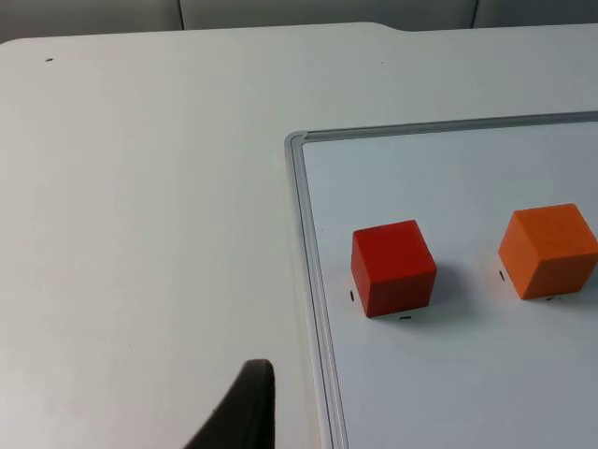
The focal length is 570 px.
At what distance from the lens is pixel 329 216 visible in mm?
508

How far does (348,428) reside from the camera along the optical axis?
0.38m

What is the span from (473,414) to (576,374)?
83mm

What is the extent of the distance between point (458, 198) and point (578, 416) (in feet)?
0.69

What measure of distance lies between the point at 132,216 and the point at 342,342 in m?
0.23

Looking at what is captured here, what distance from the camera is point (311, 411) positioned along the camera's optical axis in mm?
392

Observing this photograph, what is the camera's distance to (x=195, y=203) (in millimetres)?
525

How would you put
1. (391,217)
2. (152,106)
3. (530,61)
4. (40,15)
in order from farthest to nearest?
(40,15) → (530,61) → (152,106) → (391,217)

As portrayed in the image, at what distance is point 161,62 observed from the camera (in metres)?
0.68

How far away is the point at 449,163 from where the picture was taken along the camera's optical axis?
55.3 cm

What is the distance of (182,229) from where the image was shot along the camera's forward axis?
0.50m

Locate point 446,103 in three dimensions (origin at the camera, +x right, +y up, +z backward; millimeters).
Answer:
(156, 143, -626)

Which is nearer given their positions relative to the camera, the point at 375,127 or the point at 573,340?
the point at 573,340

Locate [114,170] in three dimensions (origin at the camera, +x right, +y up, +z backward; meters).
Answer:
(-0.181, 0.062, -0.555)

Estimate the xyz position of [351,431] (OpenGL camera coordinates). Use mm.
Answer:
(33, -130, -380)

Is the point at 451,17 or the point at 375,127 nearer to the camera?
the point at 375,127

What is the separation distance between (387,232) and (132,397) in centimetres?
21.6

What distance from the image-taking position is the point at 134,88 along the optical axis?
64.7 cm

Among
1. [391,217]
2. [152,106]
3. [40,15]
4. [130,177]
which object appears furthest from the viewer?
[40,15]

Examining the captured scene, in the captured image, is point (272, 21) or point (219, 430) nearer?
point (219, 430)

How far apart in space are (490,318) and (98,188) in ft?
1.19

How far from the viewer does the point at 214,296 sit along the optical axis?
0.46 meters

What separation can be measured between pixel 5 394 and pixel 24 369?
2.1 cm
